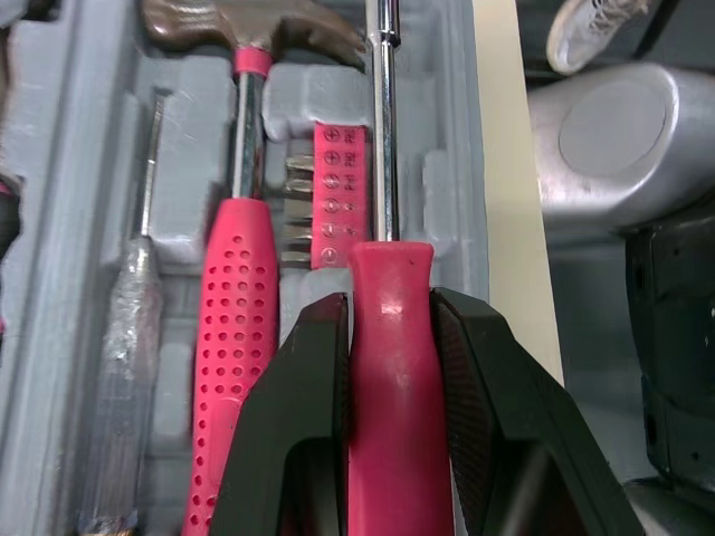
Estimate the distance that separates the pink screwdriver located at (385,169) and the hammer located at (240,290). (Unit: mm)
Close to 53 millimetres.
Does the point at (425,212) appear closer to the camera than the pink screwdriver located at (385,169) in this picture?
no
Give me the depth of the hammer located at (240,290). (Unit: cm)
It's roughly 12.6 centimetres from the lens.
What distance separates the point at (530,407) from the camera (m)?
It's 0.061 metres away.
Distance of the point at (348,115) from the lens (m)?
0.140 metres, roughly.
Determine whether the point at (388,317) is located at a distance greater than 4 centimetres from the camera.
yes
